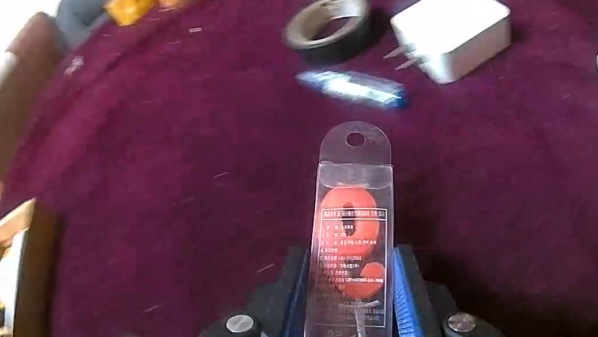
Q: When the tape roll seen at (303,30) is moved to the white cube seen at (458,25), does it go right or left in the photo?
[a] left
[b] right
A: [b] right
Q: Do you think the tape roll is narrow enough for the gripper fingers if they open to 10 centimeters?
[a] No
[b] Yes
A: [b] Yes
